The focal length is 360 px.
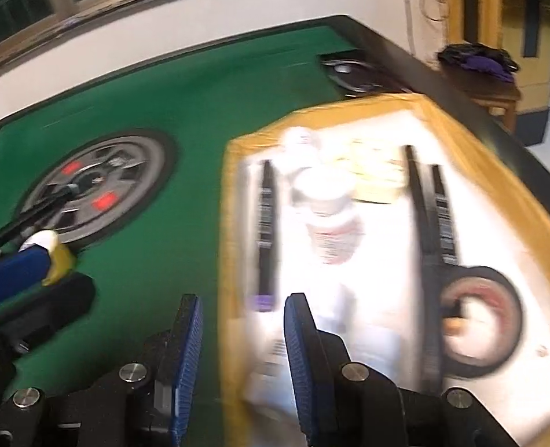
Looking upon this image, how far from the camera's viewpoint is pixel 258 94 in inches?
17.76

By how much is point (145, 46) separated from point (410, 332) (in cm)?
136.7

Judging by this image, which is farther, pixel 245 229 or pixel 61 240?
pixel 61 240

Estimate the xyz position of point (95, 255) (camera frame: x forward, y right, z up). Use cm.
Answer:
(28.2, -15.6, -2.9)

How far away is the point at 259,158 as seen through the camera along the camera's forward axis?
12.18 inches

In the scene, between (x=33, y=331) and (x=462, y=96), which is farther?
(x=462, y=96)

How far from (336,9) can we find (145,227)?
1.32 metres

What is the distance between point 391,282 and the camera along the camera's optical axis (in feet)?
0.70

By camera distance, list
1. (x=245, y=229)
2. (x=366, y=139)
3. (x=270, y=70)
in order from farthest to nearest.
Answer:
(x=270, y=70) > (x=366, y=139) > (x=245, y=229)

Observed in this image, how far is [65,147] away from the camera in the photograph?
0.46m

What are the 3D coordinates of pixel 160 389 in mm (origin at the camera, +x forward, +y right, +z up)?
(75, -26, -40)

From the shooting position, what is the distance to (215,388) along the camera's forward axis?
7.45 inches

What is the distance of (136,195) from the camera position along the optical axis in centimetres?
33.1

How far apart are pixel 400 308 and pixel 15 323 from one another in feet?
0.64

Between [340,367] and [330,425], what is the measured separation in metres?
0.02

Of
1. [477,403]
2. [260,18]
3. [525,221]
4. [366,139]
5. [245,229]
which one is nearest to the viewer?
[477,403]

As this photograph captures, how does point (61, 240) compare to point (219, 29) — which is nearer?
point (61, 240)

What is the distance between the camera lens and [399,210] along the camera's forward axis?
0.25 m

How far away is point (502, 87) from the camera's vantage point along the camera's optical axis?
0.94 metres

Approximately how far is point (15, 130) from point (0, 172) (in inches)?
7.74

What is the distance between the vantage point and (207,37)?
4.001 feet

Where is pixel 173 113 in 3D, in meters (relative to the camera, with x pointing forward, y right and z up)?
(0.454, -0.136, 0.149)

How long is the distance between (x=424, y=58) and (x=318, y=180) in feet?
5.19
